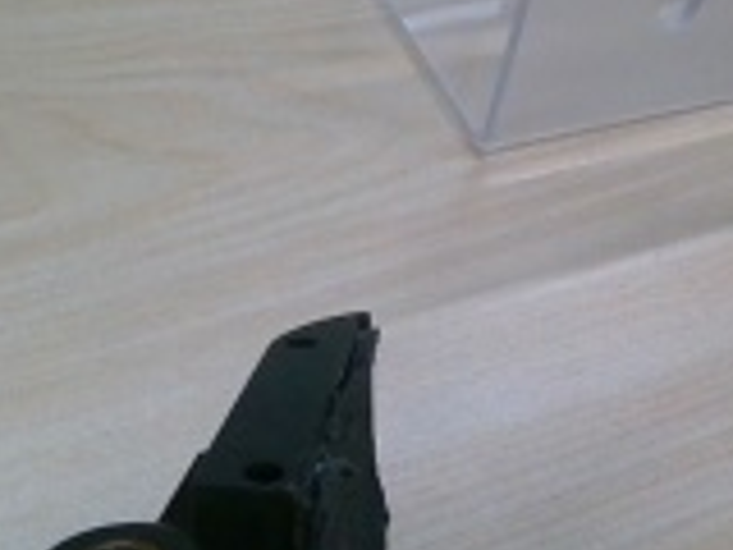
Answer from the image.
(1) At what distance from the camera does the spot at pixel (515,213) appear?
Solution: I'd estimate 19.9 cm.
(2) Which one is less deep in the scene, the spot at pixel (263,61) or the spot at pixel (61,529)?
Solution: The closer one is the spot at pixel (61,529).
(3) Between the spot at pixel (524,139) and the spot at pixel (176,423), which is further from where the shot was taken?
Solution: The spot at pixel (524,139).
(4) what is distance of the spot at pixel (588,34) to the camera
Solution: The spot at pixel (588,34) sits about 19.0 cm away.
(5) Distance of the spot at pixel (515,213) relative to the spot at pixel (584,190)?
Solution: I get 1.8 cm.
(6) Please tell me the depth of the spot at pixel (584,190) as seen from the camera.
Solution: Maybe 20.6 cm.
